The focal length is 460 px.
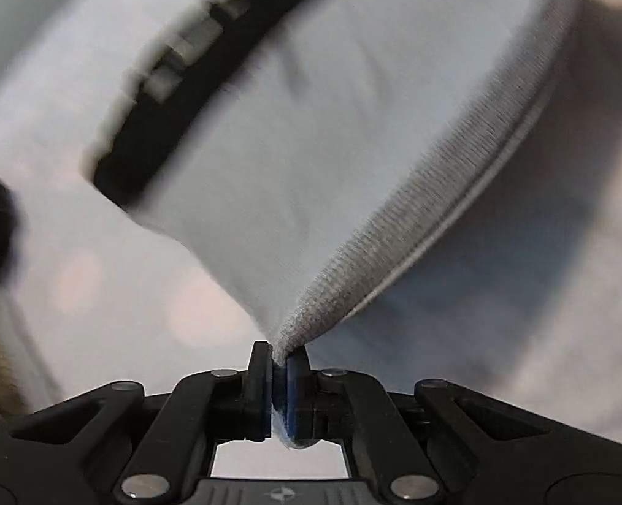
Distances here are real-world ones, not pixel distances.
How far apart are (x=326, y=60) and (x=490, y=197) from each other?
0.655 ft

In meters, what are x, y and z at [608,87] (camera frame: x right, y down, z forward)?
(0.210, -0.112, 0.254)

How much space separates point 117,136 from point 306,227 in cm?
30.5

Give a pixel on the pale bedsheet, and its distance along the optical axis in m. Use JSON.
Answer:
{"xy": [556, 265], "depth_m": 0.233}

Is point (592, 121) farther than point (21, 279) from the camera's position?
No

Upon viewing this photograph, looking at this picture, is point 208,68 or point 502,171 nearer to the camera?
point 502,171

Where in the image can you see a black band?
(218, 62)

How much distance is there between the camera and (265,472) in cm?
25.7

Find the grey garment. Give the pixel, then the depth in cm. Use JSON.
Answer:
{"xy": [341, 99], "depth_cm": 34.8}

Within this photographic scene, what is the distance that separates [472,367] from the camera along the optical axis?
232mm

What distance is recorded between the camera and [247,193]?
0.36 m

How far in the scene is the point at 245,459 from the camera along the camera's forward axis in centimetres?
26.6

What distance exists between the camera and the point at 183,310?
34.1 cm

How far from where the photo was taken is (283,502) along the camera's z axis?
5.8 cm

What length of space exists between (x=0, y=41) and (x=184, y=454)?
218.0 cm

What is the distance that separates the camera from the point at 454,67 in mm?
305

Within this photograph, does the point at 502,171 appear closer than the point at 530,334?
No

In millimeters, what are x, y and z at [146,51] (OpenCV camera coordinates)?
(-233, -290, 581)

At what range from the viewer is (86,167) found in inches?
19.77

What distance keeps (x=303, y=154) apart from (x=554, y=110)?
0.19 meters
